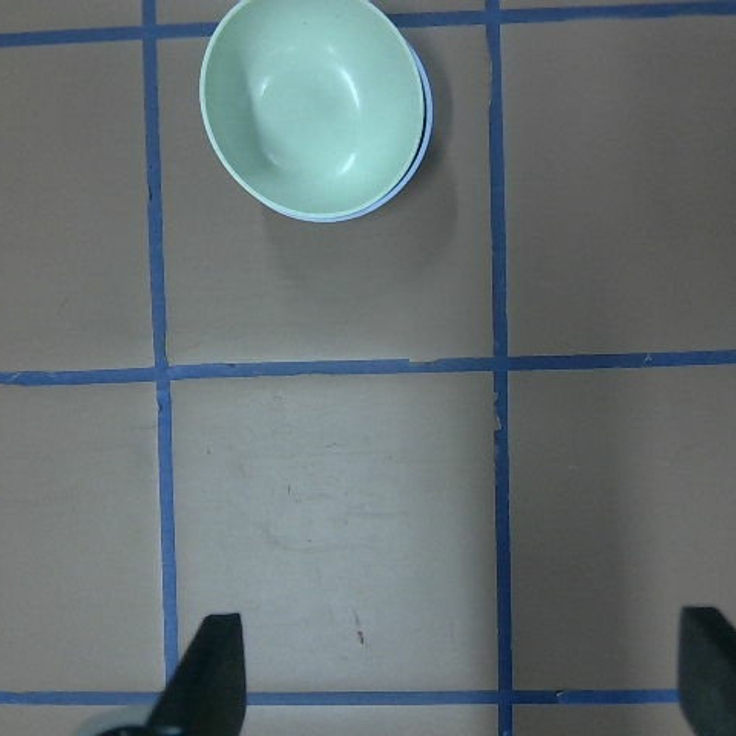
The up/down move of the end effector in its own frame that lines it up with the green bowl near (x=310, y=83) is 0.215 m up.
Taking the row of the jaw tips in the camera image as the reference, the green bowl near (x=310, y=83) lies above it.
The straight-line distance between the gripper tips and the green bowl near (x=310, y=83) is 0.419 m.
